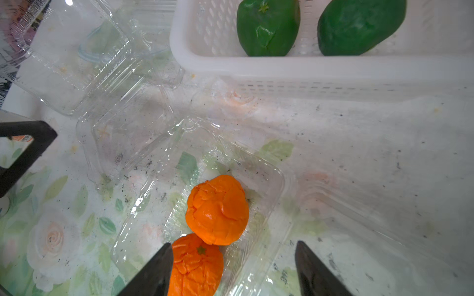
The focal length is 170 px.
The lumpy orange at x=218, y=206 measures 6 centimetres across.
